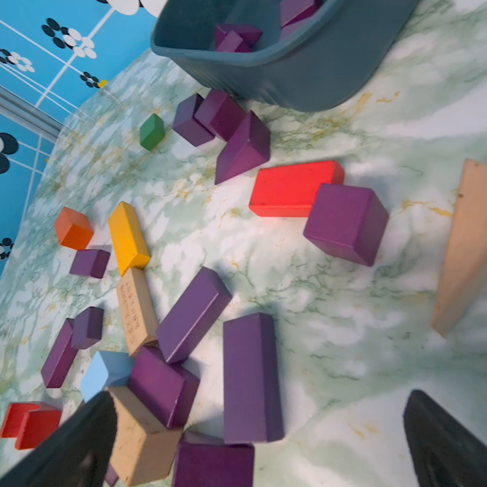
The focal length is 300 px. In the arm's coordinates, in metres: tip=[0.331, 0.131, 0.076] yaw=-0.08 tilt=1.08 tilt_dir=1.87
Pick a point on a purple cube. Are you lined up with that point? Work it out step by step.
Purple cube: at (349, 216)
Spot straight below the gripper: (333, 409)
Gap right in the image ≈ 0.030 m
Gap up in the image ≈ 0.076 m
Image right, in the arm's axes = (cos(yaw), sin(yaw)) = (cos(-0.08), sin(-0.08)) = (0.997, -0.080)
Image up, in the arm's axes = (-sin(yaw), cos(yaw)) = (0.080, 0.997)
Move = gap right * image right + gap up * image up = 0.030 * (0.997, -0.080) + 0.076 * (0.080, 0.997) = (0.036, 0.073) m
Goal = tip + move = (0.331, 0.131) + (0.036, 0.073) = (0.367, 0.204) m
Distance to move = sqrt(0.036^2 + 0.073^2) = 0.081 m
Lined up (within 0.02 m)? 0.081 >= 0.02, so no
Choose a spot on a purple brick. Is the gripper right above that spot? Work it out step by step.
Purple brick: at (204, 300)
Spot straight below the gripper: (333, 409)
Gap right in the image ≈ -0.077 m
Gap up in the image ≈ 0.060 m
Image right, in the arm's axes = (cos(yaw), sin(yaw)) = (cos(-0.08), sin(-0.08)) = (0.997, -0.080)
Image up, in the arm's axes = (-sin(yaw), cos(yaw)) = (0.080, 0.997)
Move = gap right * image right + gap up * image up = -0.077 * (0.997, -0.080) + 0.060 * (0.080, 0.997) = (-0.072, 0.066) m
Goal = tip + move = (0.331, 0.131) + (-0.072, 0.066) = (0.259, 0.197) m
Distance to move = sqrt((-0.072)^2 + 0.066^2) = 0.098 m
Lined up (within 0.02 m)? 0.098 >= 0.02, so no
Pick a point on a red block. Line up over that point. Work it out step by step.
Red block: at (286, 186)
Spot straight below the gripper: (333, 409)
Gap right in the image ≈ -0.008 m
Gap up in the image ≈ 0.117 m
Image right, in the arm's axes = (cos(yaw), sin(yaw)) = (cos(-0.08), sin(-0.08)) = (0.997, -0.080)
Image up, in the arm's axes = (-sin(yaw), cos(yaw)) = (0.080, 0.997)
Move = gap right * image right + gap up * image up = -0.008 * (0.997, -0.080) + 0.117 * (0.080, 0.997) = (0.001, 0.117) m
Goal = tip + move = (0.331, 0.131) + (0.001, 0.117) = (0.332, 0.248) m
Distance to move = sqrt(0.001^2 + 0.117^2) = 0.117 m
Lined up already (within 0.02 m)? 0.117 >= 0.02, so no
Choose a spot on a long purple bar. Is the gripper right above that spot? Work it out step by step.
Long purple bar: at (61, 357)
Spot straight below the gripper: (333, 409)
Gap right in the image ≈ -0.268 m
Gap up in the image ≈ 0.041 m
Image right, in the arm's axes = (cos(yaw), sin(yaw)) = (cos(-0.08), sin(-0.08)) = (0.997, -0.080)
Image up, in the arm's axes = (-sin(yaw), cos(yaw)) = (0.080, 0.997)
Move = gap right * image right + gap up * image up = -0.268 * (0.997, -0.080) + 0.041 * (0.080, 0.997) = (-0.264, 0.062) m
Goal = tip + move = (0.331, 0.131) + (-0.264, 0.062) = (0.067, 0.193) m
Distance to move = sqrt((-0.264)^2 + 0.062^2) = 0.271 m
Lined up (within 0.02 m)? 0.271 >= 0.02, so no
